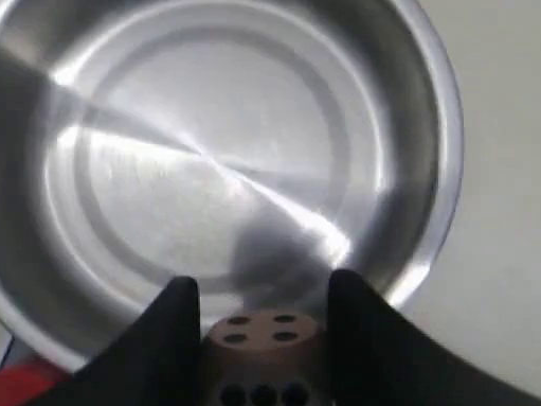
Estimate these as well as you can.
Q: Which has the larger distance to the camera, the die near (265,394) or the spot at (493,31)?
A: spot at (493,31)
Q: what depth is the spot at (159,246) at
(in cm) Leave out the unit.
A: 21.7
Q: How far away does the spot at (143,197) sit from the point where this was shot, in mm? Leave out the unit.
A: 217
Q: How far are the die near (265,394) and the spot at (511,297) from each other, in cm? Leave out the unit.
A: 15.3
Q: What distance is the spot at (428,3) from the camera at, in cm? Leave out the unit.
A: 22.3
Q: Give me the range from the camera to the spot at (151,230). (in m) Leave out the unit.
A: 0.217
